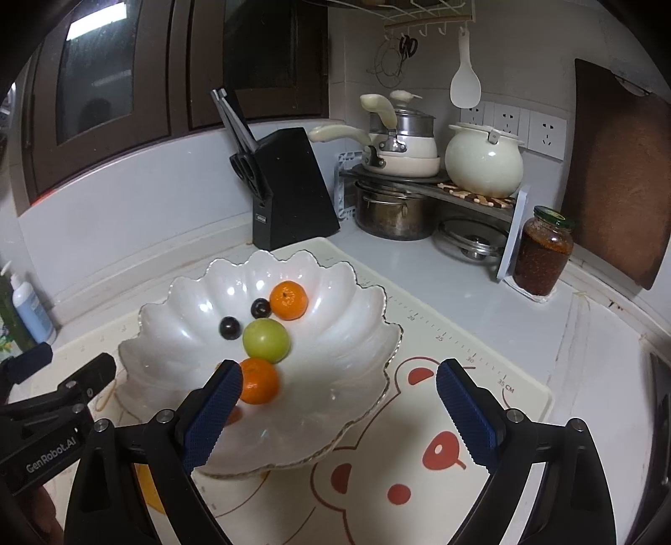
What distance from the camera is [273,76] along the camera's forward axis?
0.443 m

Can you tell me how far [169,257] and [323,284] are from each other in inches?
13.41

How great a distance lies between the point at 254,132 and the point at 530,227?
560 mm

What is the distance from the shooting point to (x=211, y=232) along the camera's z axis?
0.481 meters

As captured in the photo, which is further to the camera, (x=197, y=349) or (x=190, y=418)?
(x=197, y=349)

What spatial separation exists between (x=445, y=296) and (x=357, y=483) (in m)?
0.298

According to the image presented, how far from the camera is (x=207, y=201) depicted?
1.478ft

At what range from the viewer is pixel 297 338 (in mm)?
301

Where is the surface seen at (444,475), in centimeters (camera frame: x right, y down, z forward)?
(9.1, 16.2, 16.7)

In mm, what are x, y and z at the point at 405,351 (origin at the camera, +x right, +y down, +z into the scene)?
(78, 74, 291)

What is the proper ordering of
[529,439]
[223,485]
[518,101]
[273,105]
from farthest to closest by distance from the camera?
1. [273,105]
2. [518,101]
3. [223,485]
4. [529,439]

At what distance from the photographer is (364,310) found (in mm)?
279

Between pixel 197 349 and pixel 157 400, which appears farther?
pixel 197 349

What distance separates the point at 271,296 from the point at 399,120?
1.326 feet

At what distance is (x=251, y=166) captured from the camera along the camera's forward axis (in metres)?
0.370

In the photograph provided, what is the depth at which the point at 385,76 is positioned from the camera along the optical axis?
1.542 ft

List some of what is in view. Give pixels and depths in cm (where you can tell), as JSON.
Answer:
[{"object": "white scalloped bowl", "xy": [369, 302], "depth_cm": 27.5}, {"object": "cream kettle", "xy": [482, 164], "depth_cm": 35.8}, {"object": "jar", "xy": [543, 251], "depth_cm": 32.3}, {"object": "cutting board", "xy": [620, 167]}, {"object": "rack", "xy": [482, 205], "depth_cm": 36.4}, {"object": "green fruit", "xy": [266, 340], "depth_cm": 24.7}]

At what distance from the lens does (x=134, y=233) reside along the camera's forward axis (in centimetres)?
37.3
